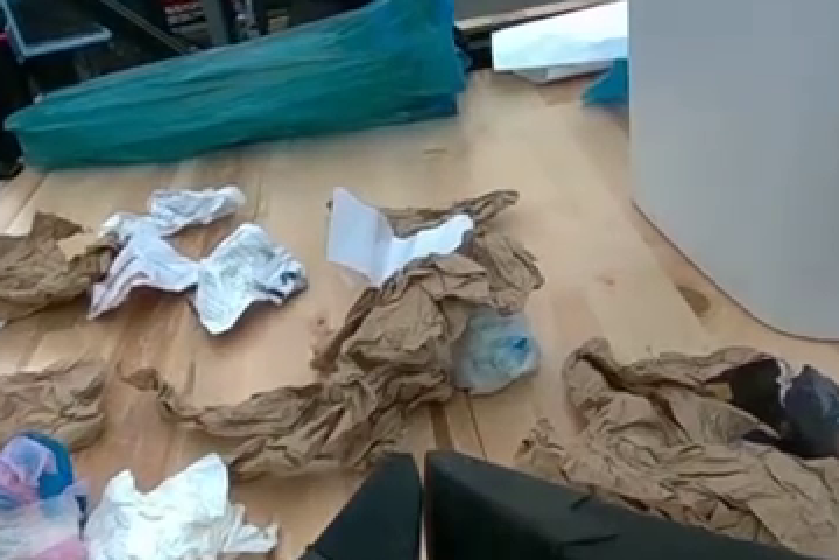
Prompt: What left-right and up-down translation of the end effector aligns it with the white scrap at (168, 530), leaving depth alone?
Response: Left by 8cm, then down by 11cm

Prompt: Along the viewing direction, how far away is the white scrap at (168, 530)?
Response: Approx. 28cm

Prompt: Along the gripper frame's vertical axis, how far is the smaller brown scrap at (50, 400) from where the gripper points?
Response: Down by 10cm

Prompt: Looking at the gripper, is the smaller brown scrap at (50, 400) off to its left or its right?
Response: Left

